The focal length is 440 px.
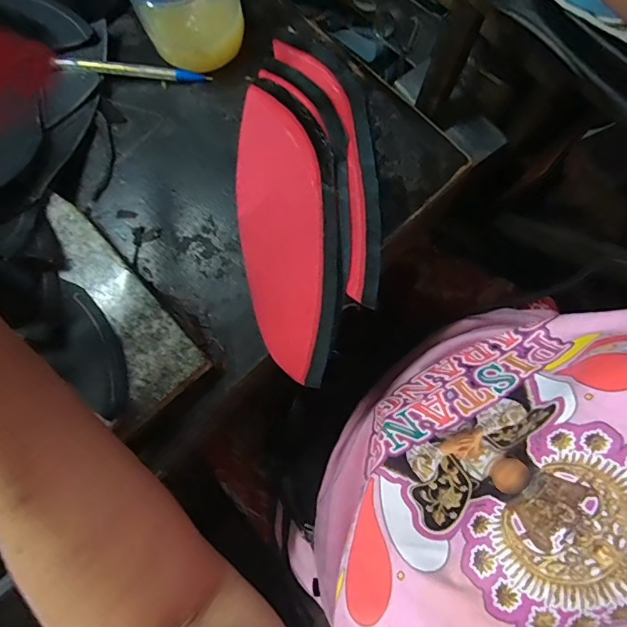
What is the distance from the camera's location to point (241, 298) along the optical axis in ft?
1.036

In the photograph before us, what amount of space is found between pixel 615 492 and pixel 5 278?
1.191 feet

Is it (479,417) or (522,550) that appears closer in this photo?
(522,550)

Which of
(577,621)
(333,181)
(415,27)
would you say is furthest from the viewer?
(415,27)

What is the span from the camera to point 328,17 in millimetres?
1237

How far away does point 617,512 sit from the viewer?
198 mm

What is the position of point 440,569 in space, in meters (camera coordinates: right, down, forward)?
(0.065, 0.131, 0.226)

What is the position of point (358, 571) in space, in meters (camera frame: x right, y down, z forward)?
(0.025, 0.145, 0.247)

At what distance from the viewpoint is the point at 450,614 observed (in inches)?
8.24

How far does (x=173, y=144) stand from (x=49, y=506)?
26.3 centimetres

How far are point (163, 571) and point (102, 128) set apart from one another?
31.8cm

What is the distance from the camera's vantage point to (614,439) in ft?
0.714

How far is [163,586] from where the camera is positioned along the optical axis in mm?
229

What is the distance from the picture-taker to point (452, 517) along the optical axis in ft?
0.816

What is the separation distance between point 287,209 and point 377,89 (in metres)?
0.127

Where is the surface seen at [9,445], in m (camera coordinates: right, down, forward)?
(-0.133, 0.058, 0.193)

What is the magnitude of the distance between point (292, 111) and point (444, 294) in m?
0.291

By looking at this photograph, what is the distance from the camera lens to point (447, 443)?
28.7 centimetres

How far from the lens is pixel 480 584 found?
0.699 feet

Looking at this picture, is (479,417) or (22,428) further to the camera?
(479,417)

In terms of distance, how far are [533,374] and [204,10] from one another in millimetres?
360

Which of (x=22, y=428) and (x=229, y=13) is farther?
(x=229, y=13)

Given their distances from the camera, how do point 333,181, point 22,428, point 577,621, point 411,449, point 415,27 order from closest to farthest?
point 577,621, point 22,428, point 411,449, point 333,181, point 415,27
